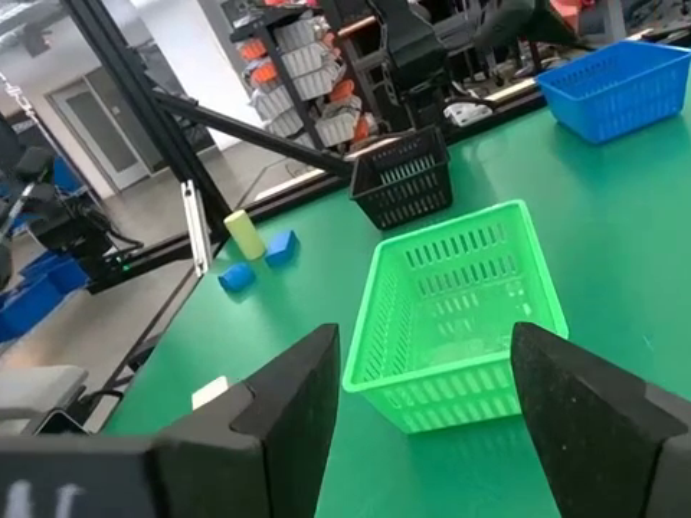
Q: How far is the spot at <121, 164> from the spot at <431, 405>? Give it in metres.
A: About 4.205 metres, straight-line.
Q: Need the closer of the spot at <121, 164> and the spot at <438, 392> to the camera.
A: The spot at <438, 392>, by the look of it.
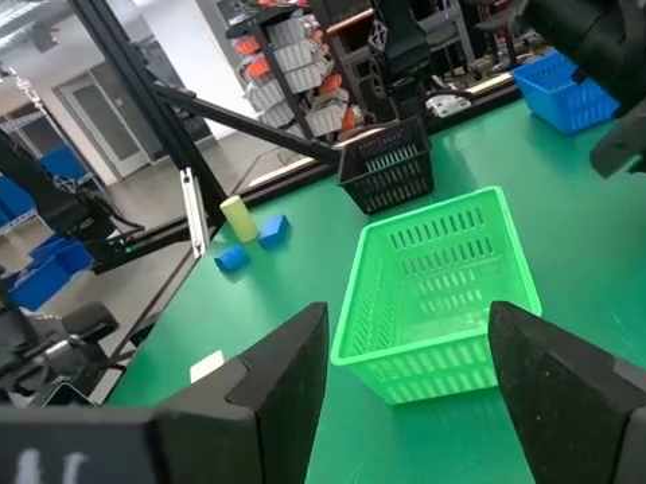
Q: How far is the spot at <245, 296> from the spot at <76, 170>? Give it in metres.
A: About 3.616 metres, straight-line.
Q: Need the closer of the spot at <11, 399> and the spot at <76, 170> to the camera.
A: The spot at <11, 399>, by the look of it.
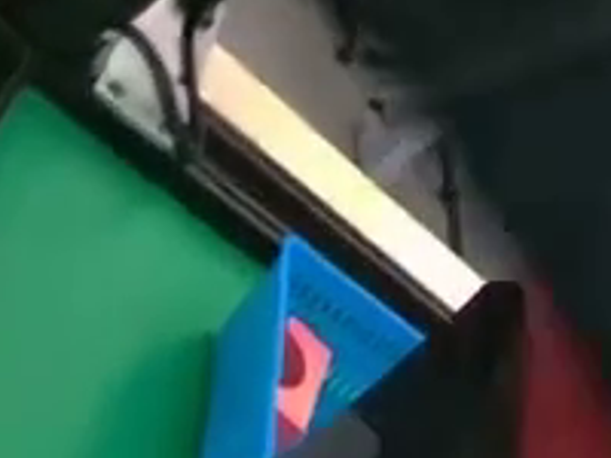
Q: How far is the spot at <523, 4> from the spot at <41, 105>? Give it in metres.
A: About 0.419 metres, straight-line.
Q: Need the closer of the spot at <523, 4> and the spot at <41, 105> to the camera.
A: The spot at <523, 4>, by the look of it.
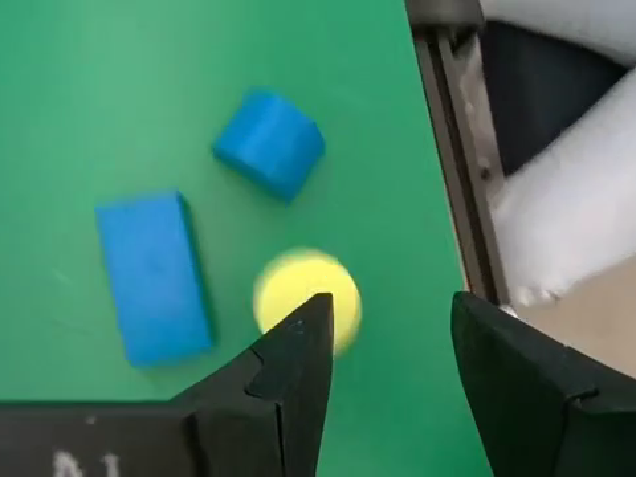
Q: How far is the spot at <84, 363> from the spot at <280, 334>? Give it in metres.
A: About 0.110 metres, straight-line.
Q: Need the closer of the spot at <84, 363> and the spot at <406, 106> to the camera.
A: The spot at <84, 363>, by the look of it.
